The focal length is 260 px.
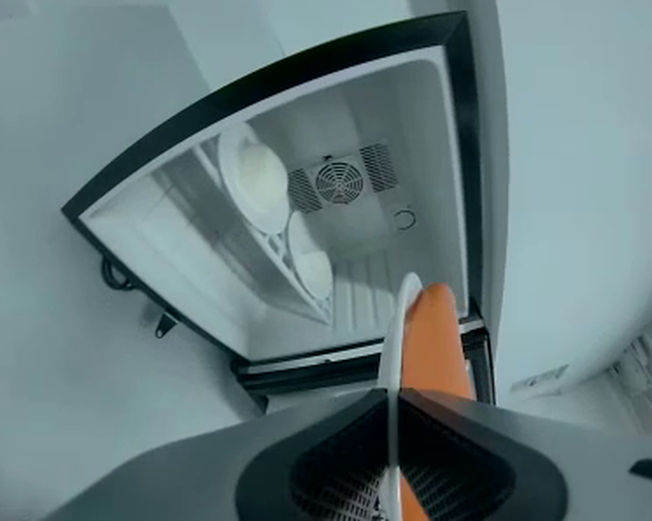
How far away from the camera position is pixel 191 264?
1.414 ft

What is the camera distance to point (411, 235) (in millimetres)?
521

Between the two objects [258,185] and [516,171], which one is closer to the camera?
[258,185]

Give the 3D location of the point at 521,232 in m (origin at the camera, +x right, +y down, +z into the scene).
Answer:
(0.641, -0.098, 0.720)

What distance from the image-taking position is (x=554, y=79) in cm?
40.4

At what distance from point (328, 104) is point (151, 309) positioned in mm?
415

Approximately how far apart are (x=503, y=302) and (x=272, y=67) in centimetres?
119.1

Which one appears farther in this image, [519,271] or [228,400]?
[519,271]

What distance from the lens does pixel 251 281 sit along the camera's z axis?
0.57m

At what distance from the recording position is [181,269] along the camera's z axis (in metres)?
0.41

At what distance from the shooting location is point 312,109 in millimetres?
373

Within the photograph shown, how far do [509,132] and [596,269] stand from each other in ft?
2.88

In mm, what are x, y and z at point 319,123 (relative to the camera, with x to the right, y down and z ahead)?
(-16, -210, 388)

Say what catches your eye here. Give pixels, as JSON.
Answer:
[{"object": "carrot", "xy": [437, 337]}, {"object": "thin plate", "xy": [396, 348]}]

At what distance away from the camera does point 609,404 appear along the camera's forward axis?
5.121 ft

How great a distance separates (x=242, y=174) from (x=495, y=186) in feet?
2.42

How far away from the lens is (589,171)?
1.732 ft

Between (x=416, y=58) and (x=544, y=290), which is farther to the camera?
(x=544, y=290)
